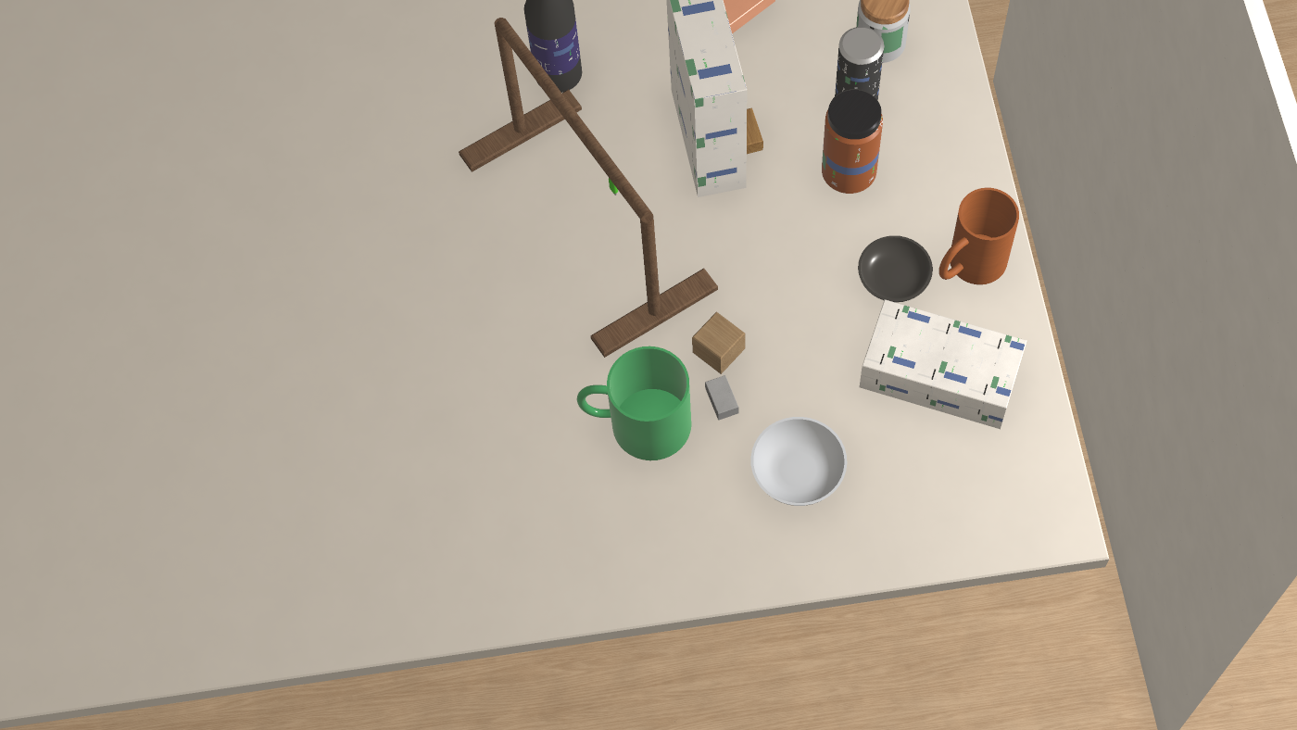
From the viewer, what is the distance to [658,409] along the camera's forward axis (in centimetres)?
230.9

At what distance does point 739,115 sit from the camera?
89.88 inches

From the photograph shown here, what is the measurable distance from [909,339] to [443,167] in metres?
0.620

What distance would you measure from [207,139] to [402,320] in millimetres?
364

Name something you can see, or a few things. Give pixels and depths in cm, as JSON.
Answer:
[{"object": "jar", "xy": [851, 141], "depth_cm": 231.6}, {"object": "block", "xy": [722, 397], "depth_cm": 229.5}]

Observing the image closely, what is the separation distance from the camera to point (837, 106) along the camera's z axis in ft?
7.599

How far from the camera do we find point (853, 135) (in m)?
2.304

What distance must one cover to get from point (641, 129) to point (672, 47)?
13.7cm

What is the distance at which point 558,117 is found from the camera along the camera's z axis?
2475mm

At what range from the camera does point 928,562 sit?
222.1 cm

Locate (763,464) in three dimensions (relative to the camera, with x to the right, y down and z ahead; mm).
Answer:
(131, 113, 2267)

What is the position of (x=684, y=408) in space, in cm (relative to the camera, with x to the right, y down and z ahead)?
(3.9, 4.8, 220.8)

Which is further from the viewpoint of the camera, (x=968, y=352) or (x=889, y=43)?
(x=889, y=43)

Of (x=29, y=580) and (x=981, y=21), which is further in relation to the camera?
(x=981, y=21)

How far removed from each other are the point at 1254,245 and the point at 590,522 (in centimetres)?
81.2

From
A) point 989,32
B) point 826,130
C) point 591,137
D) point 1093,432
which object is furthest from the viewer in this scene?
point 989,32

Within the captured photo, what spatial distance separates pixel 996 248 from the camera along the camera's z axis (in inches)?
90.06

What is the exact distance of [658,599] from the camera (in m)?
2.215
